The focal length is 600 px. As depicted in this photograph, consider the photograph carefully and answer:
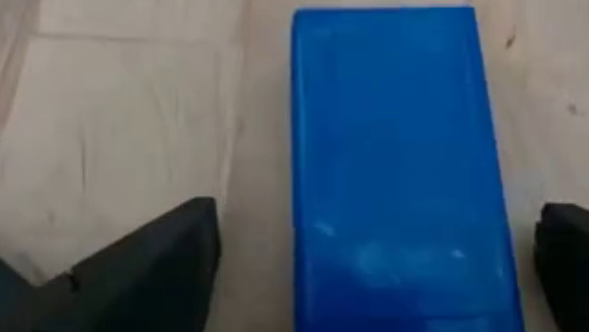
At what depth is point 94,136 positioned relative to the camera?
4.69 inches

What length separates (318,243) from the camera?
0.309 feet

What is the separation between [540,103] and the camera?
11.9 cm

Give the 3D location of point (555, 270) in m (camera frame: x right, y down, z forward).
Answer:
(0.043, 0.017, 0.096)

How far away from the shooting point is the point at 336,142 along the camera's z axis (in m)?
0.099

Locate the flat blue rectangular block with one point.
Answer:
[402, 177]

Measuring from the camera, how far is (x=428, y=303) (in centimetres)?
9.1

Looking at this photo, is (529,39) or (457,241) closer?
(457,241)

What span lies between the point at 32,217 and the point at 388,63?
73mm

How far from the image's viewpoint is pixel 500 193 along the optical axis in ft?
0.315

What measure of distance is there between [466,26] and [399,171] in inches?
1.21

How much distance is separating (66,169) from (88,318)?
60mm

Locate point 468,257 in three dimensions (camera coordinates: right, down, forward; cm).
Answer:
(2.7, 1.4, 9.3)

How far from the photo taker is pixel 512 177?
4.54 inches

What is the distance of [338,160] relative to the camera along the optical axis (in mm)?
98

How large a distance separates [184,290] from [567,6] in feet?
0.330

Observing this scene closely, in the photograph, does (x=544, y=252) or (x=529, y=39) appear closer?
(x=544, y=252)
